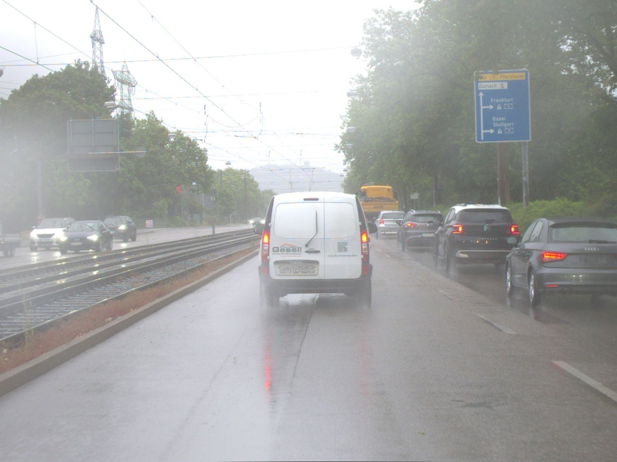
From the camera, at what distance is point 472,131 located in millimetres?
63117

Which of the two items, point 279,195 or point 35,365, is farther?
point 279,195

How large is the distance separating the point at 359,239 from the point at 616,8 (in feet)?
83.2

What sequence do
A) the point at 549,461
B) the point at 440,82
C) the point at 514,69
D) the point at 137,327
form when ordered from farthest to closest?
1. the point at 440,82
2. the point at 514,69
3. the point at 137,327
4. the point at 549,461

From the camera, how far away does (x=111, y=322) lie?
1777 cm

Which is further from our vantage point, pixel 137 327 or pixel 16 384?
pixel 137 327

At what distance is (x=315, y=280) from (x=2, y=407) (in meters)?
9.36

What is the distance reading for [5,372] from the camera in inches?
498

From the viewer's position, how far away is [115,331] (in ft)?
51.4

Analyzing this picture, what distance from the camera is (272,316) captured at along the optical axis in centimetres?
1888

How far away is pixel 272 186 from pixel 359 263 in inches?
67.2

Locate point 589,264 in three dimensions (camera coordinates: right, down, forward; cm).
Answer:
(416, 49, 1949)

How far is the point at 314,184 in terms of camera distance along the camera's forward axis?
1946 cm

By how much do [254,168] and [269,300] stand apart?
1952mm

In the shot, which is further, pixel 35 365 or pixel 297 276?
pixel 297 276

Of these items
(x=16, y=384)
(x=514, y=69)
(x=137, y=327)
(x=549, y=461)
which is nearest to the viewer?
(x=549, y=461)

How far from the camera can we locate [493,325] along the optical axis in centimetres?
1768

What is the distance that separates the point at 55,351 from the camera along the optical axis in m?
14.7

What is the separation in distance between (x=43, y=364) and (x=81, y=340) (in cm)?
228

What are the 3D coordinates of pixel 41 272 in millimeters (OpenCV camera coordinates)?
(-7332, 1116, 36396)

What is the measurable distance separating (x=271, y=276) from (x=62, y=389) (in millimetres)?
7915

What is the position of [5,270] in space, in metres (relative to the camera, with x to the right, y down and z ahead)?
(-8.58, 1.12, 37.44)

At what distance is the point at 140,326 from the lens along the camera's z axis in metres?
17.0
